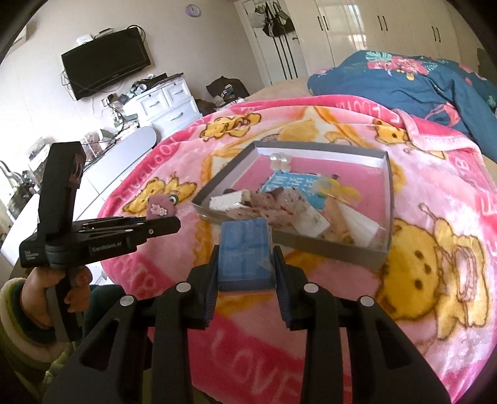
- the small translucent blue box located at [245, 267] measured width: 29 mm
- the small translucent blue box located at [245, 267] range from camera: 96 mm
